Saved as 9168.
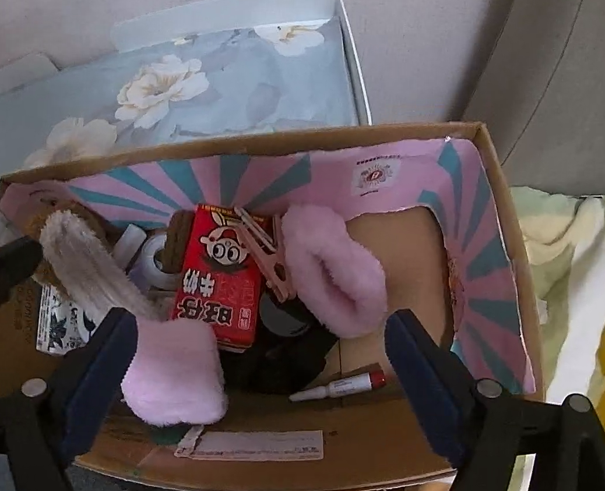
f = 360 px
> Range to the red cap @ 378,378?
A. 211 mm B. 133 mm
A.
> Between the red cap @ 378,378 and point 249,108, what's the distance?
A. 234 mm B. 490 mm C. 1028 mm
A.
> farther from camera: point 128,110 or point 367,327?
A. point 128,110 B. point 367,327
A.
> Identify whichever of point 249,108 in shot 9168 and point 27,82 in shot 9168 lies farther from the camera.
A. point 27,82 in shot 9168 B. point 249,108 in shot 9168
A.
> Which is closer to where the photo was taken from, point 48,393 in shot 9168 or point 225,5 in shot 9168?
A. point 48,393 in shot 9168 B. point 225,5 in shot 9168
A.
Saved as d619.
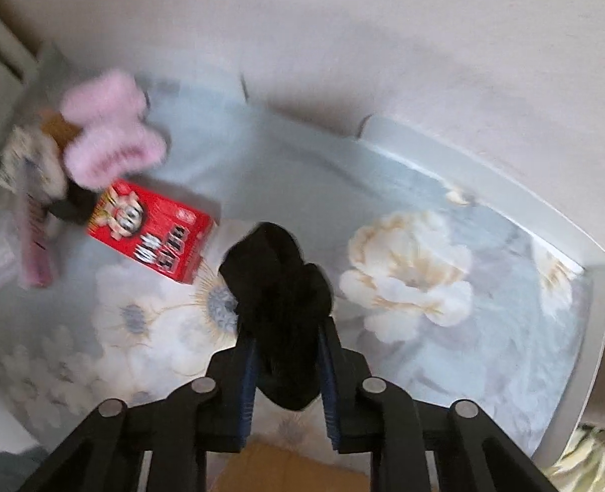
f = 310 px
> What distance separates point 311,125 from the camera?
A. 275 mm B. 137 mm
A.
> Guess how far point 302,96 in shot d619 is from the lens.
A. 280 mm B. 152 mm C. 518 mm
A.
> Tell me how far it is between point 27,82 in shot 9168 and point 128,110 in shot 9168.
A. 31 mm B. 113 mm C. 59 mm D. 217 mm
D.
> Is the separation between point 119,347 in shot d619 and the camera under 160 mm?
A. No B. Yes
A.
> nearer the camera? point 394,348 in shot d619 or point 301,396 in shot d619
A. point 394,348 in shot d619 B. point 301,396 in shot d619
B.
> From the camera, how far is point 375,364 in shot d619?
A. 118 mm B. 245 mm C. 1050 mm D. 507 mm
B.
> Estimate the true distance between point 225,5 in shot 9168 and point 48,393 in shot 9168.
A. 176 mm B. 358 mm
B.
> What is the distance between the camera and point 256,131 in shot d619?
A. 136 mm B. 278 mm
B.
